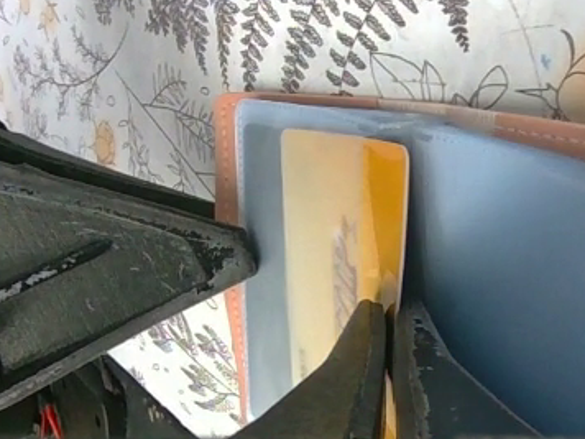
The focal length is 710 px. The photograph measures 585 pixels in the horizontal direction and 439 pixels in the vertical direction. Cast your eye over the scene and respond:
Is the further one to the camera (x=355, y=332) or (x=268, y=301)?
(x=268, y=301)

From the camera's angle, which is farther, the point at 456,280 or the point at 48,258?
the point at 48,258

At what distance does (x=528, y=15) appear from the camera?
0.13 metres

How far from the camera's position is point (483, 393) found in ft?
0.30

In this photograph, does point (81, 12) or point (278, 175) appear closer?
point (278, 175)

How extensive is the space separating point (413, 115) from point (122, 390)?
0.23 meters

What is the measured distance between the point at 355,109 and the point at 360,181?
0.83 inches

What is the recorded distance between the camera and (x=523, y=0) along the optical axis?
0.13 m

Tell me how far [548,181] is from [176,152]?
0.16 metres

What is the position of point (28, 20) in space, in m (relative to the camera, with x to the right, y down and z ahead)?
(-0.116, -0.089, 0.339)

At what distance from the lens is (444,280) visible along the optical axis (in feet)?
0.44

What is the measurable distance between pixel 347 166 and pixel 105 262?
0.225 feet

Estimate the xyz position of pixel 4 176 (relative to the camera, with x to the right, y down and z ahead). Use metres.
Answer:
(-0.066, -0.010, 0.177)

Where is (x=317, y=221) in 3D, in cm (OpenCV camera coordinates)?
(0.7, 0.0, 16.9)

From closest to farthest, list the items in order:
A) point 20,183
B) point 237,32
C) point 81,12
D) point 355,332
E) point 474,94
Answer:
point 355,332 < point 474,94 < point 20,183 < point 237,32 < point 81,12

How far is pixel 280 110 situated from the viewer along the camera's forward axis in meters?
0.18

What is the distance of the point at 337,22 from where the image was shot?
0.17m

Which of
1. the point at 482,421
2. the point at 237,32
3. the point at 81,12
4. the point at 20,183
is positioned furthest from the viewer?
the point at 81,12

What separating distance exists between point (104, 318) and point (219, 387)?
0.259ft

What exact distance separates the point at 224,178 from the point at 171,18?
6.4 centimetres

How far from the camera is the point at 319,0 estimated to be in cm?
17.6

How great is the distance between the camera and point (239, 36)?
0.21m

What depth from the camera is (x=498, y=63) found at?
0.14 meters
